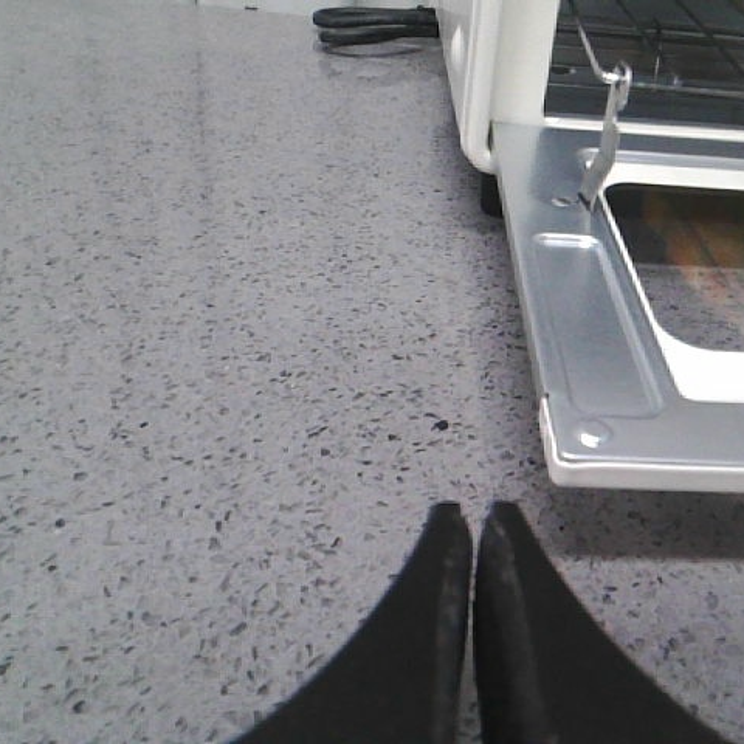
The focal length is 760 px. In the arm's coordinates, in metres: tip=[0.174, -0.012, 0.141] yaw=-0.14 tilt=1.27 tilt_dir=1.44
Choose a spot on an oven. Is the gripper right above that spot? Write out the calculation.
Oven: at (730, 355)
Spot straight below the gripper: (474, 697)
Offset right in the image ≈ 0.060 m
Offset up in the image ≈ 0.068 m
Image right, in the arm's axes = (cos(yaw), sin(yaw)) = (cos(-0.14), sin(-0.14)) = (0.990, -0.140)
Image up, in the arm's axes = (-sin(yaw), cos(yaw)) = (0.140, 0.990)
Move = offset right * image right + offset up * image up = 0.060 * (0.990, -0.140) + 0.068 * (0.140, 0.990) = (0.069, 0.059) m
Target = tip + move = (0.174, -0.012) + (0.069, 0.059) = (0.243, 0.047) m
Distance to move = sqrt(0.069^2 + 0.059^2) = 0.091 m
Lined up (within 0.02 m)? 0.091 >= 0.02, so no
